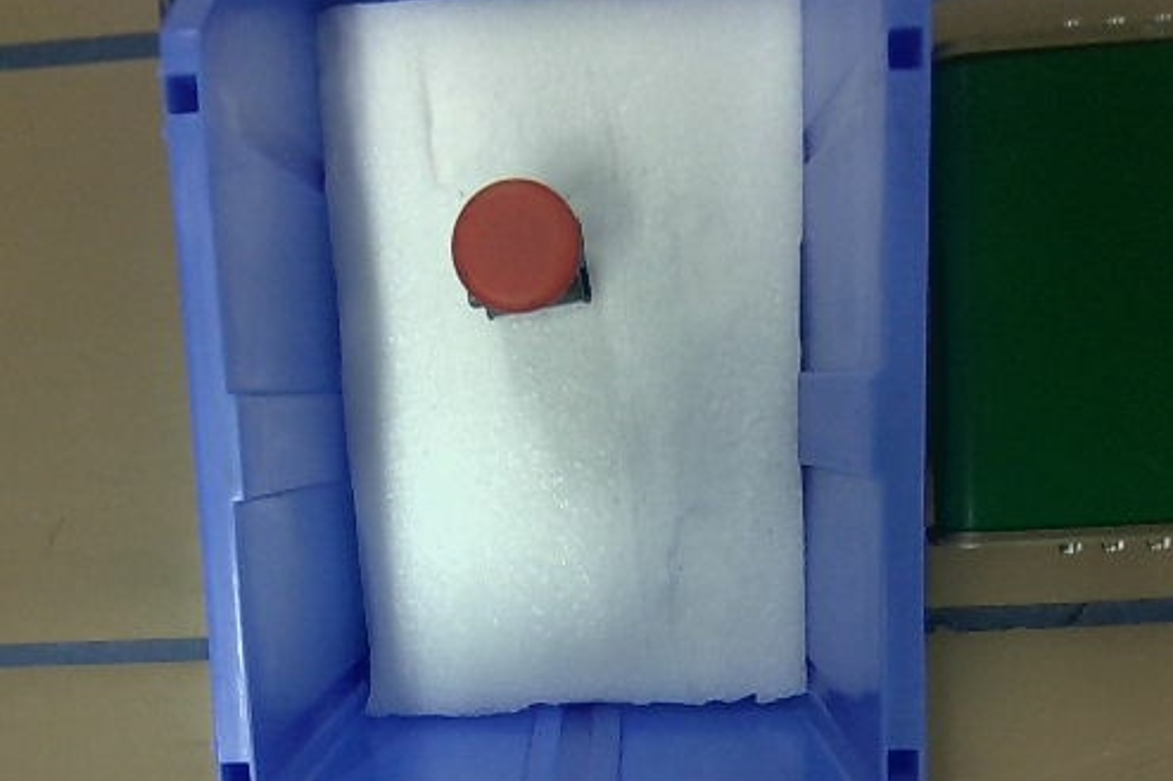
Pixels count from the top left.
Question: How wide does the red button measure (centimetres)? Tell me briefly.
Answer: In reality, the red button is 3.8 centimeters wide.

